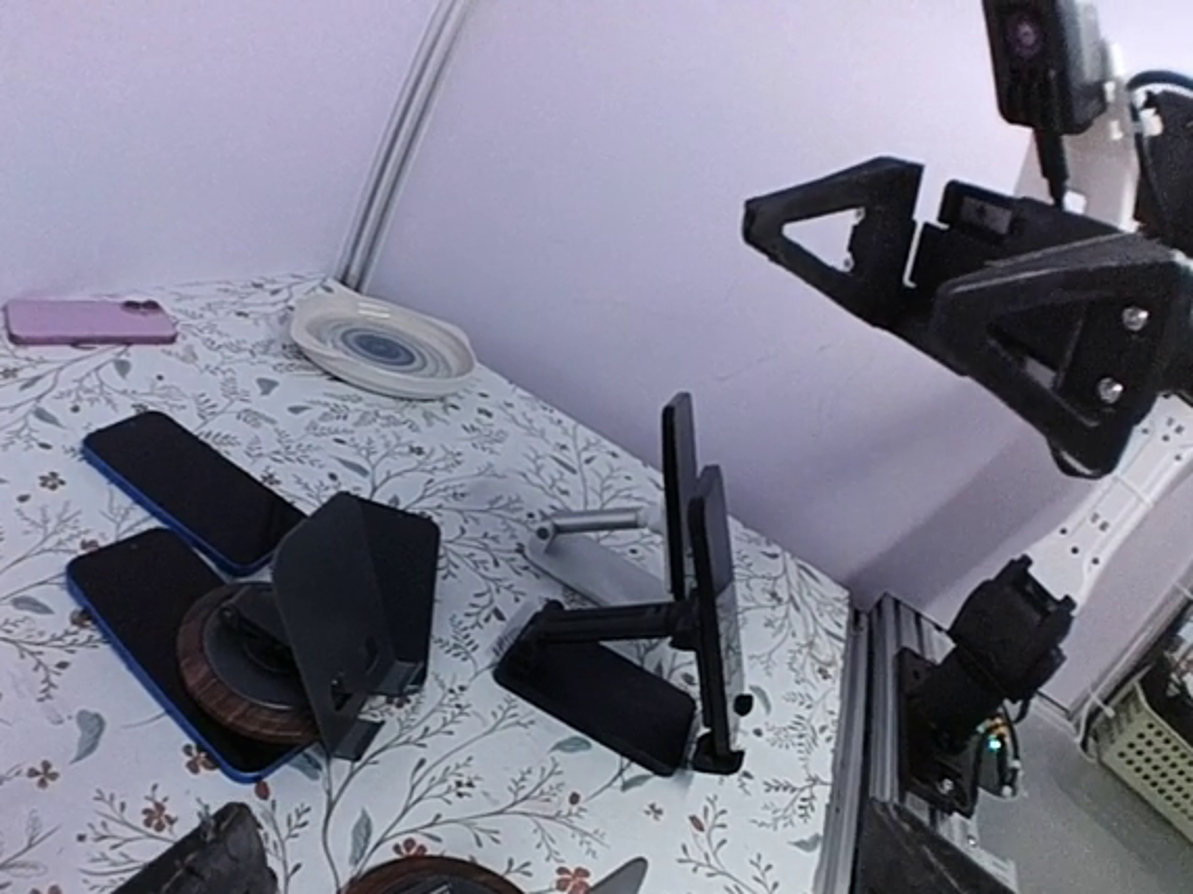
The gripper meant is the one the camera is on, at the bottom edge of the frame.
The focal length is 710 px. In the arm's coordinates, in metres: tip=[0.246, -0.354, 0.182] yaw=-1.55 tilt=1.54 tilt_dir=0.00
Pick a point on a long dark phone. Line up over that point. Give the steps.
Long dark phone: at (228, 516)
Going straight down, the gripper lands: below the image
Gap right in the image ≈ -0.134 m
Gap up in the image ≈ 0.265 m
Image right, in the arm's axes = (cos(yaw), sin(yaw)) = (cos(-1.55), sin(-1.55)) = (0.021, -1.000)
Image up, in the arm's axes = (-sin(yaw), cos(yaw)) = (1.000, 0.021)
Move = gap right × image right + gap up × image up = -0.134 × (0.021, -1.000) + 0.265 × (1.000, 0.021) = (0.262, 0.140) m
New position = tip + move = (0.246, -0.354) + (0.262, 0.140) = (0.508, -0.214) m
Distance to move = √(0.262² + 0.140²) = 0.297 m
Already lined up (within 0.02 m)? 0.297 ≥ 0.02, so no
